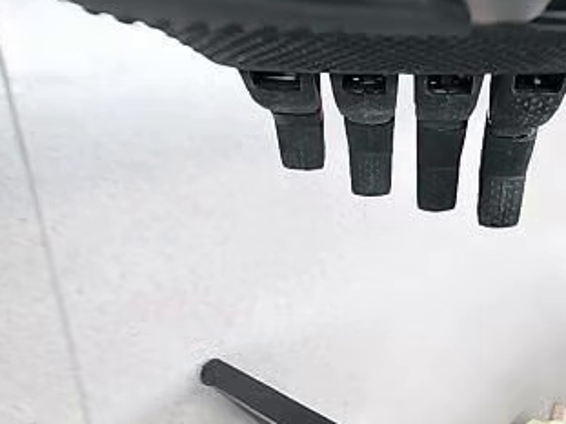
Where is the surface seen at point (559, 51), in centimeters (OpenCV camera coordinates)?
(3.6, -2.1, 6.9)

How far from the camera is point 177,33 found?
7.7 centimetres

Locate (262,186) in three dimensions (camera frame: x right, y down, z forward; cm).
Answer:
(-2.1, -3.2, 70.4)

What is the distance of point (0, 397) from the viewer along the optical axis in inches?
21.80

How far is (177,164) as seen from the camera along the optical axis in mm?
631

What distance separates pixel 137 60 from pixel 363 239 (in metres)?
0.396

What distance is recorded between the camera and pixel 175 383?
0.656 m

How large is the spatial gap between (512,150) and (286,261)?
611 mm

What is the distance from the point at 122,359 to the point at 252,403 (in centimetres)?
14.2

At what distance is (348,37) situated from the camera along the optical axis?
7.5 centimetres

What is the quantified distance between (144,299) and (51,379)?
11.1cm

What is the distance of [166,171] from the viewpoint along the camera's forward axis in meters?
0.624

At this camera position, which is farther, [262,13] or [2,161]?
[2,161]

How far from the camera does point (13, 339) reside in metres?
0.556

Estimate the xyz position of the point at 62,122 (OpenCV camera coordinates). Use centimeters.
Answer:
(-19.5, -8.0, 56.3)

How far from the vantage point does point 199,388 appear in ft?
2.217

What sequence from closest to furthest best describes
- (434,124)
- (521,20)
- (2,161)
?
(521,20) → (434,124) → (2,161)

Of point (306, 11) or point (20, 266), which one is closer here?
point (306, 11)

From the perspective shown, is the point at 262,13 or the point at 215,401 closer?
the point at 262,13

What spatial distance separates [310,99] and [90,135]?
48.5 cm

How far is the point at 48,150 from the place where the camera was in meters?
0.557

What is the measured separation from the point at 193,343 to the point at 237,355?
0.066m

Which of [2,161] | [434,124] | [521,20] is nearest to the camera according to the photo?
[521,20]
